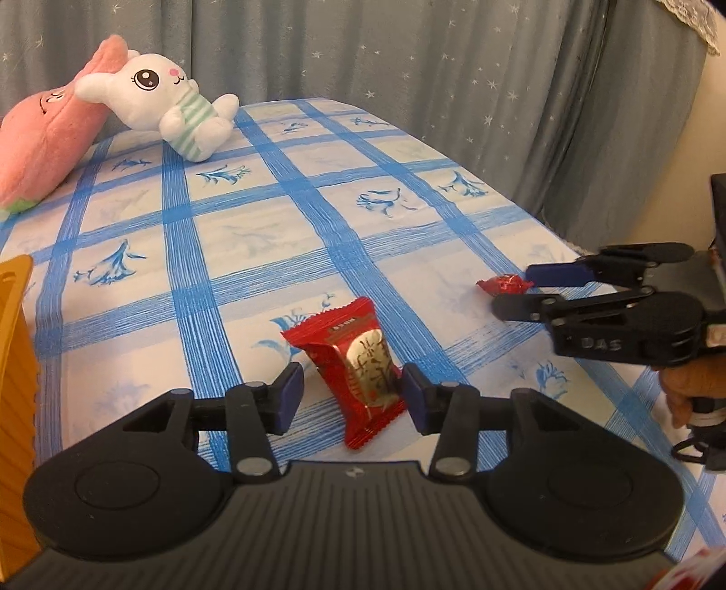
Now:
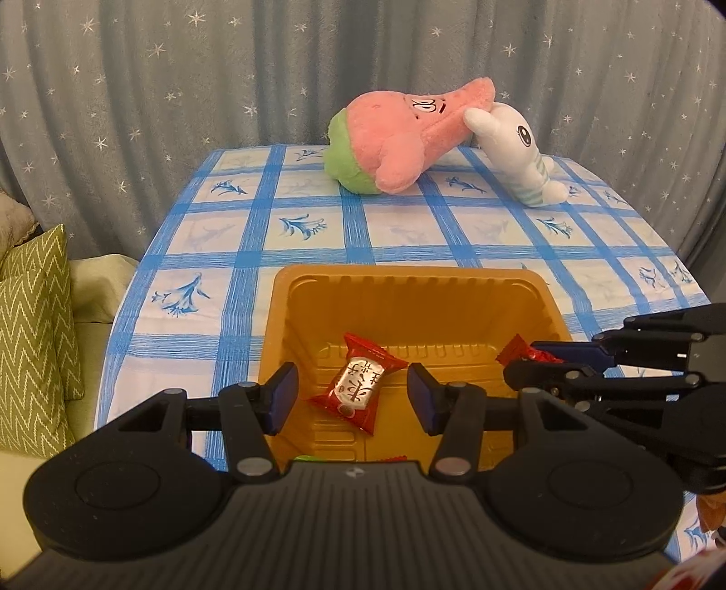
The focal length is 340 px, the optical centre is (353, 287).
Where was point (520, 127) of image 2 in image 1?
[141, 72]
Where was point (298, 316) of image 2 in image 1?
out of view
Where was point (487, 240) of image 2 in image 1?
[102, 222]
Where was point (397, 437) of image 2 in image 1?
out of view
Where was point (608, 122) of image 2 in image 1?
[379, 46]
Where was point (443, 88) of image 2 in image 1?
hidden
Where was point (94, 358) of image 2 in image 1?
out of view
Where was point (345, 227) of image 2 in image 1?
out of view
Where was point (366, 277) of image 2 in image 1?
out of view
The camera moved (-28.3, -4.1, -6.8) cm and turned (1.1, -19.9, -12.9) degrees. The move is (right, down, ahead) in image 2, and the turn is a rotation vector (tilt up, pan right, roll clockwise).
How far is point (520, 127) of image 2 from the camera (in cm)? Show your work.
Match in image 1: (141, 72)
Lens distortion: too large to triangulate
Estimated depth ≈ 36.4 cm
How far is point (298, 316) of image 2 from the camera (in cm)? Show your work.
Match in image 1: out of view, so can't triangulate
Estimated depth ≈ 24.2 cm
